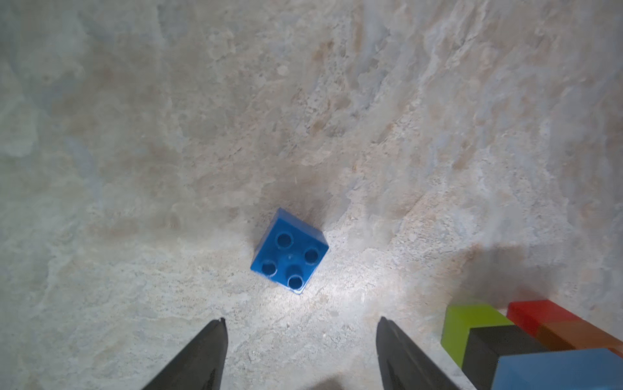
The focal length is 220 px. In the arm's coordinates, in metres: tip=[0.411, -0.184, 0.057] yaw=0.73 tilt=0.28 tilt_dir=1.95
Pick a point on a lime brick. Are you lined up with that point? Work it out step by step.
Lime brick: at (468, 321)
Spot straight below the gripper: (296, 280)
Error right in the image ~ 0.108 m
Error up in the image ~ -0.027 m
Image right, in the arm's axes = (cos(yaw), sin(yaw)) = (cos(0.73), sin(0.73)) = (0.745, 0.667)
Image up, in the arm's axes = (-sin(yaw), cos(yaw)) = (-0.667, 0.745)
Move = error right * image right + error up * image up = 0.108 * (0.745, 0.667) + (-0.027) * (-0.667, 0.745) = (0.098, 0.052) m
Target = tip + move = (0.411, -0.184) + (0.098, 0.052) = (0.509, -0.132) m
Length of the move = sqrt(0.098**2 + 0.052**2) = 0.111 m
Lined up (within 0.02 m)? 0.111 >= 0.02, so no
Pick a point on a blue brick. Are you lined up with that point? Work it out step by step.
Blue brick: at (290, 251)
Spot straight below the gripper: (296, 280)
Error right in the image ~ -0.005 m
Error up in the image ~ 0.025 m
Image right, in the arm's axes = (cos(yaw), sin(yaw)) = (cos(0.73), sin(0.73)) = (0.745, 0.667)
Image up, in the arm's axes = (-sin(yaw), cos(yaw)) = (-0.667, 0.745)
Move = error right * image right + error up * image up = -0.005 * (0.745, 0.667) + 0.025 * (-0.667, 0.745) = (-0.020, 0.015) m
Target = tip + move = (0.411, -0.184) + (-0.020, 0.015) = (0.391, -0.169) m
Length of the move = sqrt((-0.020)**2 + 0.015**2) = 0.025 m
Lined up (within 0.02 m)? 0.025 >= 0.02, so no
